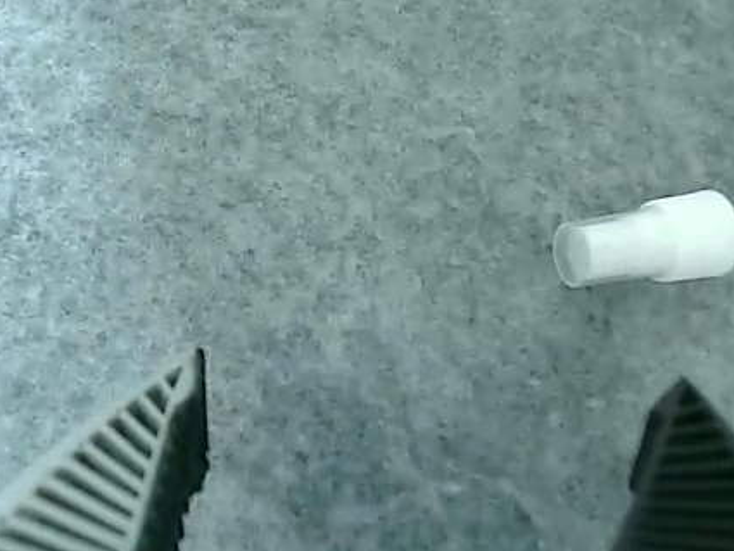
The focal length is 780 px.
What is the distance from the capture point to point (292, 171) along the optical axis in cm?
21.6

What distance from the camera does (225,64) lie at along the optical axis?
0.220 metres

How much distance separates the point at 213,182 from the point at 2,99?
0.194 feet

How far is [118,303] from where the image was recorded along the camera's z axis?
0.642 ft

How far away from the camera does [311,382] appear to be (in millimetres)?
205

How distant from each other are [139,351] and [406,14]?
12.6cm

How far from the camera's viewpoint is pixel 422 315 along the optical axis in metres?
0.218

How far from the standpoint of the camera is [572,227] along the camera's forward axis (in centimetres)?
22.7

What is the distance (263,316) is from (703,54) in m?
0.167

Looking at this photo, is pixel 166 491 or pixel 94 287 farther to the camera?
pixel 94 287

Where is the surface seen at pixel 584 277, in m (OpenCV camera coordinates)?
(0.059, 0.000, 0.223)

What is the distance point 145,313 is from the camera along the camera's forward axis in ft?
0.646

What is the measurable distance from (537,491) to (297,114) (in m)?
0.122

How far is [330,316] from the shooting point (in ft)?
0.690

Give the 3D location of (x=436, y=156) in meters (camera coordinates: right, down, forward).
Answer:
(0.020, -0.034, 0.229)

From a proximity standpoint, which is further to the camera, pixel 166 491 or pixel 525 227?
pixel 525 227

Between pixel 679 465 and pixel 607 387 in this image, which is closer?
pixel 679 465

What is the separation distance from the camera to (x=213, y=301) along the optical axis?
20.2 centimetres

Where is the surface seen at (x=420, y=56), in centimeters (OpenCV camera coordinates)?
(1.6, -6.5, 23.5)

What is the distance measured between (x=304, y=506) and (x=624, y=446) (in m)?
0.091

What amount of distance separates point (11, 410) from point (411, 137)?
0.429 feet
